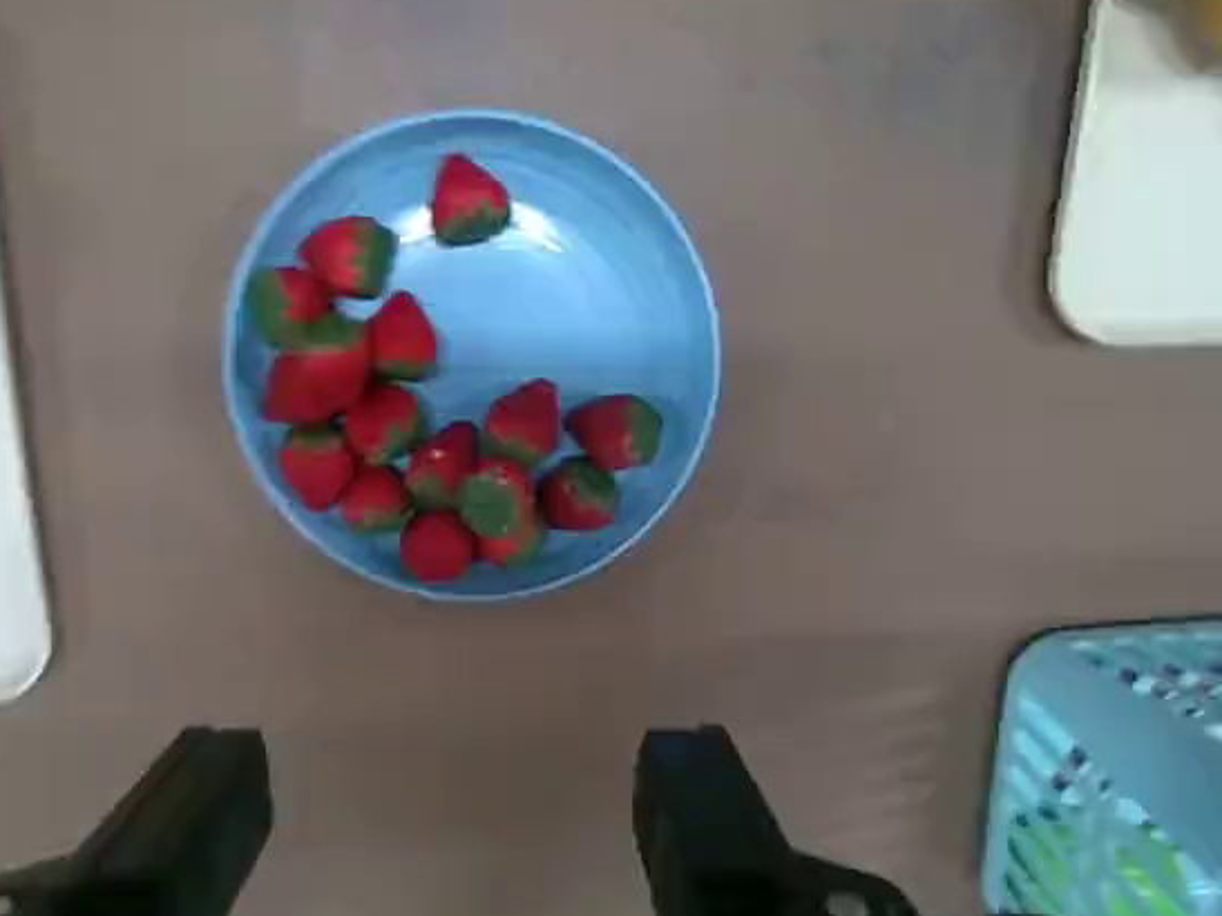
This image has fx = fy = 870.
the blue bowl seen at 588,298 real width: 7.8 inches
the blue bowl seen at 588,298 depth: 14.2 inches
